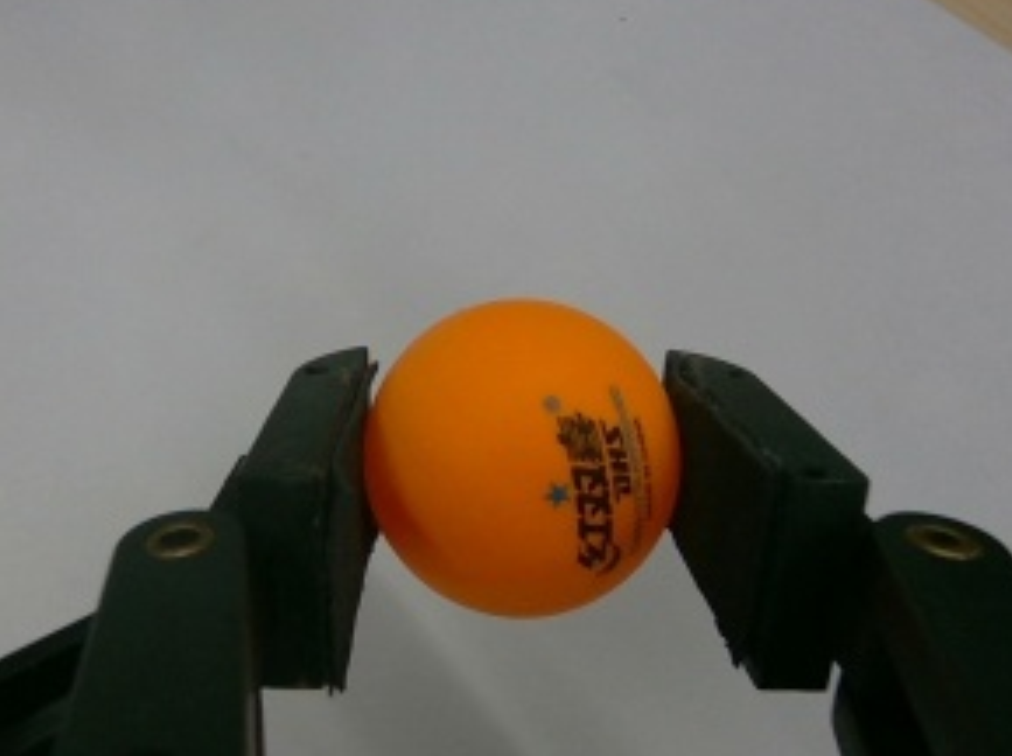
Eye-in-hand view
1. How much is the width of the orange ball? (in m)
0.034
